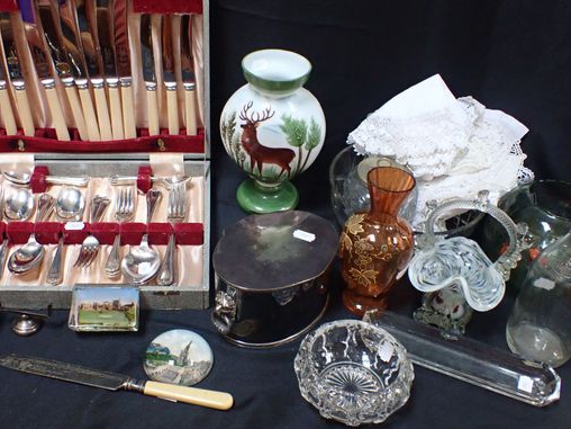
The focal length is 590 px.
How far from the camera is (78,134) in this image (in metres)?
1.05

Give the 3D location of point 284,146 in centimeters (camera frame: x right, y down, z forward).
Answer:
(0, -10, 91)

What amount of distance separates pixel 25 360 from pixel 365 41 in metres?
0.73

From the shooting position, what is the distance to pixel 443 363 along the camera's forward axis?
0.80 meters

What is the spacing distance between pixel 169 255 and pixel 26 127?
0.38 metres

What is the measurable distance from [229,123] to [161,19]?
215 mm

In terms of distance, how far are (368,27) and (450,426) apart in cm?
64

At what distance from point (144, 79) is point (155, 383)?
517 mm

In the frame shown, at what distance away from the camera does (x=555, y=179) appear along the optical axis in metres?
0.99

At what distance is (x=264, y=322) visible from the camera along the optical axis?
2.58ft

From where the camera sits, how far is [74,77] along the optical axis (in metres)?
0.99

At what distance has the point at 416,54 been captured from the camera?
3.39 feet

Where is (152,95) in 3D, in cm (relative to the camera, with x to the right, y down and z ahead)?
(-23, -20, 100)

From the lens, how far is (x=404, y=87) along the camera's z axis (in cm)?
107

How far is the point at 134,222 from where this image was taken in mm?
928

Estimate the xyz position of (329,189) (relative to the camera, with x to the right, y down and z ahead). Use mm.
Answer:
(81, -45, 1079)

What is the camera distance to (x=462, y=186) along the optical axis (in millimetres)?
902

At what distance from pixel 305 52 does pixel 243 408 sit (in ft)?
2.00
